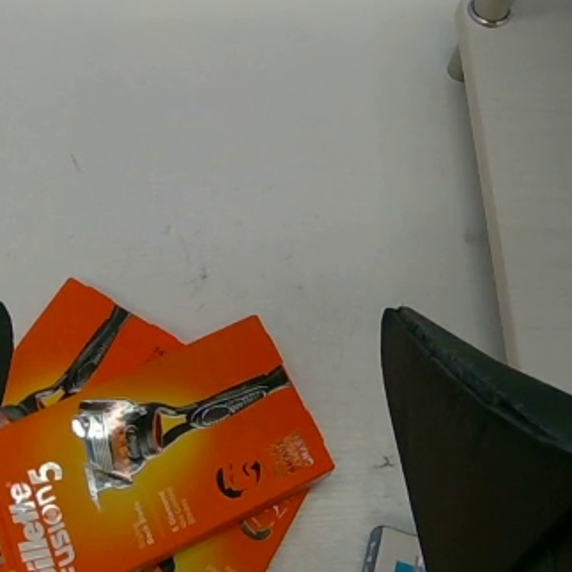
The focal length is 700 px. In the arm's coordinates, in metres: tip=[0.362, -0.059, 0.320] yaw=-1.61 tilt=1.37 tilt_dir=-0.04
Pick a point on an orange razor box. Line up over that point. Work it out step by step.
Orange razor box: at (176, 450)
Where the gripper would land: (219, 488)
Offset right in the picture ~ -0.025 m
Offset up in the picture ~ 0.019 m
Picture right, in the arm's axes = (cos(yaw), sin(yaw)) = (cos(-1.61), sin(-1.61)) = (-0.039, -0.999)
Picture up, in the arm's axes = (-sin(yaw), cos(yaw)) = (0.999, -0.039)
Move = offset right * picture right + offset up * picture up = -0.025 * (-0.039, -0.999) + 0.019 * (0.999, -0.039) = (0.020, 0.024) m
New position = tip + move = (0.362, -0.059) + (0.020, 0.024) = (0.382, -0.035) m
Length of the move = sqrt(0.020**2 + 0.024**2) = 0.031 m
Already lined up (within 0.02 m)? 0.031 >= 0.02, so no
